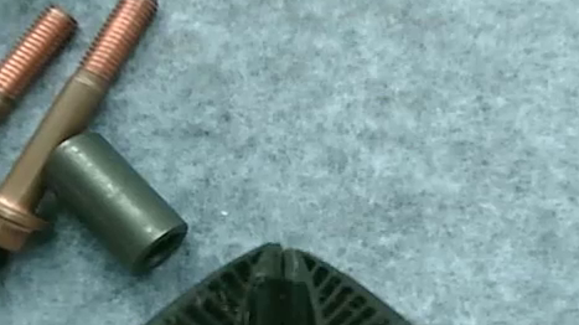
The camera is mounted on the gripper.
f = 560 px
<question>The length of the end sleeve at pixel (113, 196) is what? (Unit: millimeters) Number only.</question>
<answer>38</answer>
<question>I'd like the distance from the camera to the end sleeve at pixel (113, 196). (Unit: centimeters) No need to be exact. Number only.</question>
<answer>13</answer>
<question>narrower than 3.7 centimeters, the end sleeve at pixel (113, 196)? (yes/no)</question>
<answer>Yes</answer>
